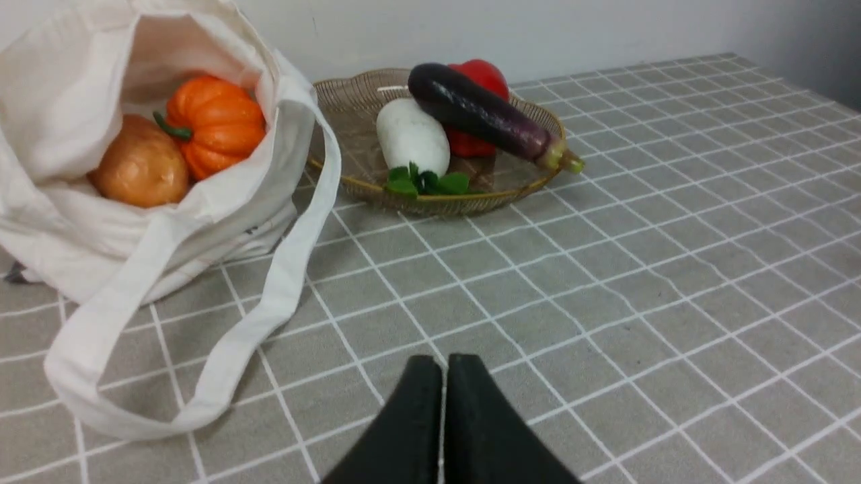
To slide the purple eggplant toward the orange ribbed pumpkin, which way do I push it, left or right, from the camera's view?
left
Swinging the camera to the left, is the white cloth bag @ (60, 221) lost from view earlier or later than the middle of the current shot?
later
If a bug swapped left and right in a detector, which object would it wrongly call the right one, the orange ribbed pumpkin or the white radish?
the orange ribbed pumpkin
